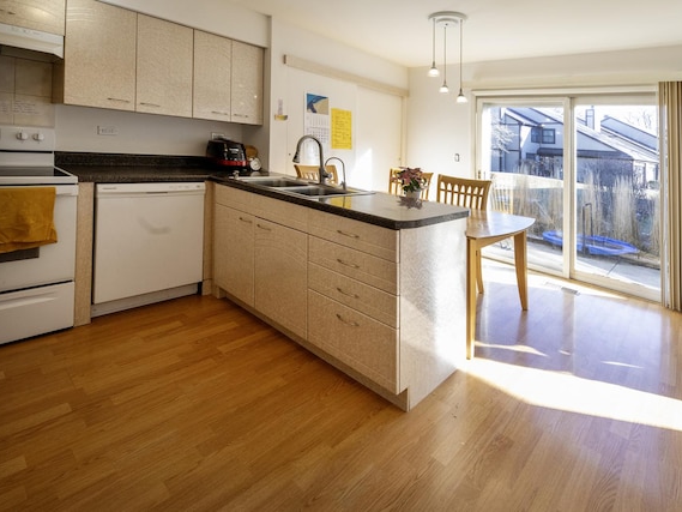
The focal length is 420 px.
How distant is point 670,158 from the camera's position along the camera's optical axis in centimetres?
323

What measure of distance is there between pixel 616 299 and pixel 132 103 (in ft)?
13.2

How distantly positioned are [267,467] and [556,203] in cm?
381

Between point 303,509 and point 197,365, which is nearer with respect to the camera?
point 303,509

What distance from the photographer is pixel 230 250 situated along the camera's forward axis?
9.52 ft

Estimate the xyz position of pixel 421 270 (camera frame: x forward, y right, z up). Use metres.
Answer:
(1.79, 0.35, -0.06)

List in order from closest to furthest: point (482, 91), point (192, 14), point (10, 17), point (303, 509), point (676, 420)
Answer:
point (303, 509)
point (676, 420)
point (10, 17)
point (192, 14)
point (482, 91)

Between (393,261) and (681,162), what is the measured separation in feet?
9.75

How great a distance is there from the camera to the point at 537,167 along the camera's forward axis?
13.9 ft

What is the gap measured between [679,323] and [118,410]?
11.9 ft

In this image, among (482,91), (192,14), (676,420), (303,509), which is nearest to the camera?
(303,509)

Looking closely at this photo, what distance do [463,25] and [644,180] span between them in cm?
206

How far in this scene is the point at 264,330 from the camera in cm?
263

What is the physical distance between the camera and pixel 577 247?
4.05 m

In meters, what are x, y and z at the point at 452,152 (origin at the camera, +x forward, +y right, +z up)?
(4.78, 1.29, 1.19)

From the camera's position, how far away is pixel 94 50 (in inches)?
104

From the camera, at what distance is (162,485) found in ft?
4.55

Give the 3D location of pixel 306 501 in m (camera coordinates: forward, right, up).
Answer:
(1.33, -0.11, -0.78)

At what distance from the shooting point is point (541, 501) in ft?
4.34

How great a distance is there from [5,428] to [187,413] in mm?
661

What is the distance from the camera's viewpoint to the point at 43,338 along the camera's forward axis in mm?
2420

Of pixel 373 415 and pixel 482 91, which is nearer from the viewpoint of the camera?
pixel 373 415

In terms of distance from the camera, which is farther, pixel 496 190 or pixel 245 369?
pixel 496 190
